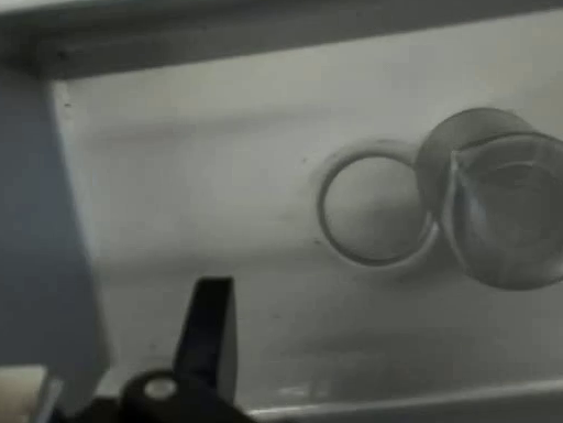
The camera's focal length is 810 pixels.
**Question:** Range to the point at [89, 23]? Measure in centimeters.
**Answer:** It's about 25.3 centimeters away.

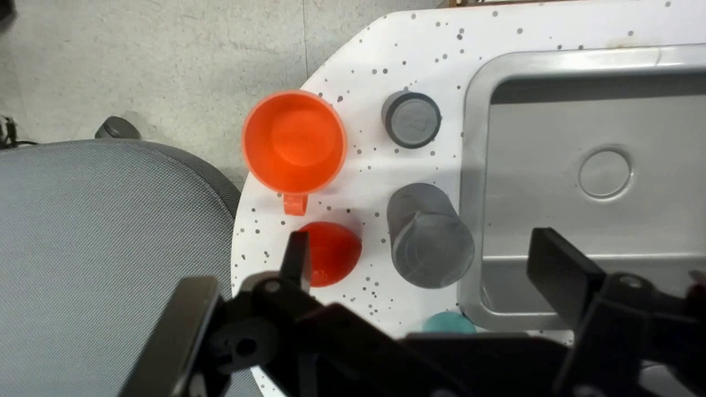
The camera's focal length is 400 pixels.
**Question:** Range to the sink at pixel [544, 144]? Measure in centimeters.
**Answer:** It's about 31.0 centimeters away.

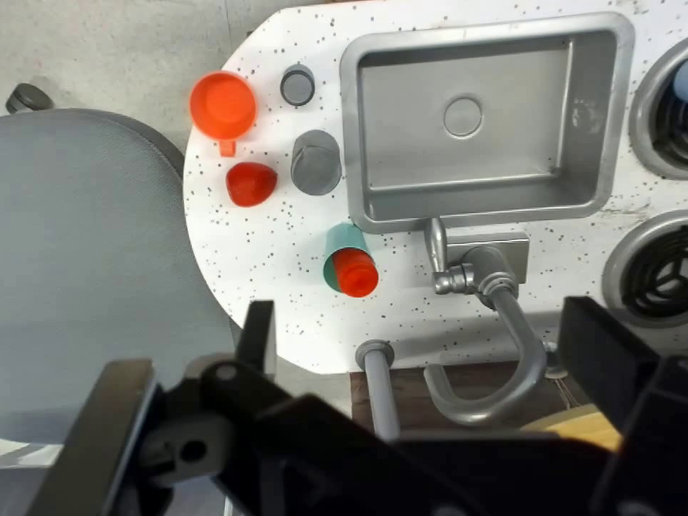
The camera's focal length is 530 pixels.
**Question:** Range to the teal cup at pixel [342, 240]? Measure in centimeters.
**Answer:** It's about 48.3 centimeters away.

